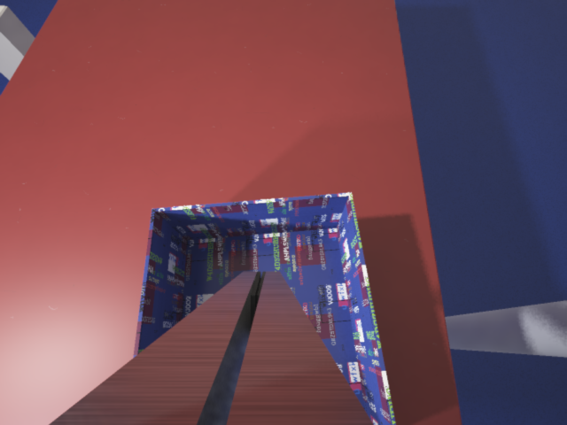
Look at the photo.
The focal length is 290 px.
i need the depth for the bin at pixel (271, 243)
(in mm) 329 millimetres
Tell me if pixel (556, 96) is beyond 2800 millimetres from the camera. no
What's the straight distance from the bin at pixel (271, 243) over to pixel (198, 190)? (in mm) 119 millimetres
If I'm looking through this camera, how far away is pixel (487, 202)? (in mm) 1362 millimetres
